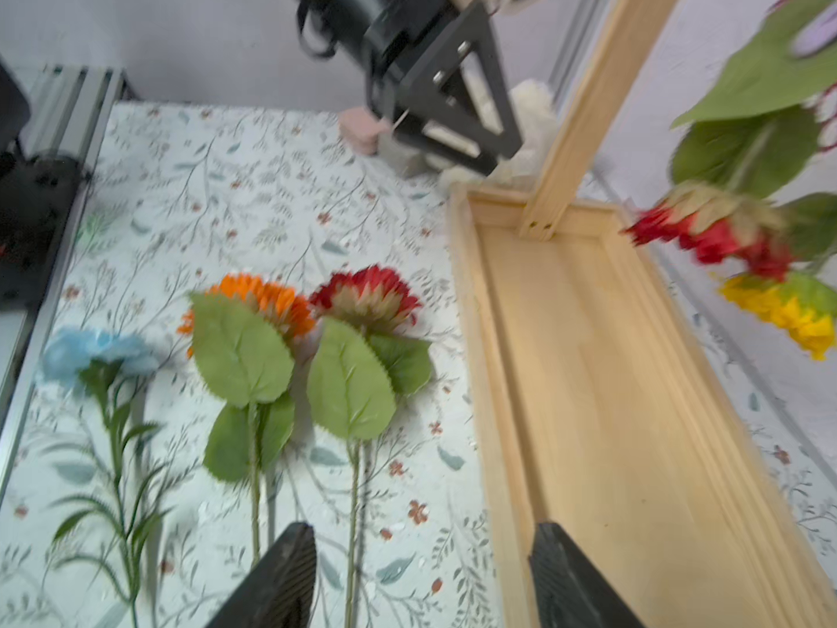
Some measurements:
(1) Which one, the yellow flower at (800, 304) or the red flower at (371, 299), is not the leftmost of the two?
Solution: The yellow flower
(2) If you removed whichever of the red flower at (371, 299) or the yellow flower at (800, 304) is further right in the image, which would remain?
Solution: The red flower
